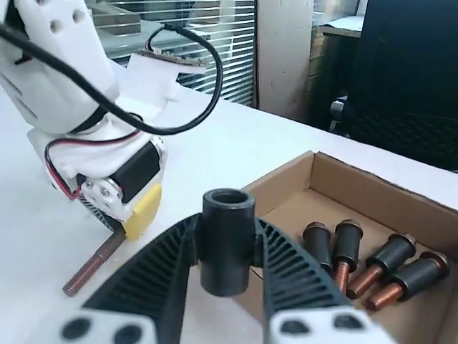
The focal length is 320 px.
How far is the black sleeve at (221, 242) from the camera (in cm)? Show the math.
Real size: about 2.2 cm
Endpoints: (197, 241), (255, 244)
Apparent size = sqrt((255 - 197)^2 + (244 - 241)^2) = 58 px
Depth = focal length * real size / apparent size = 320 * 2.2 / 58 = 12.1 cm
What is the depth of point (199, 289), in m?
0.215
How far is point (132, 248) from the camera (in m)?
0.239
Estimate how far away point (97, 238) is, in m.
0.244
